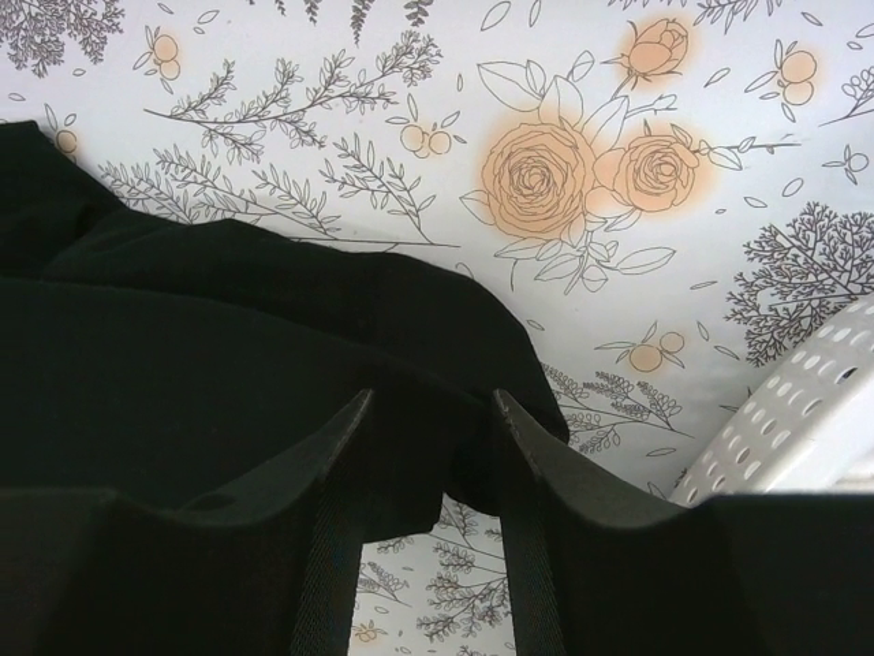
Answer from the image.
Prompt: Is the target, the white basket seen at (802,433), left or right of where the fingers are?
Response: Right.

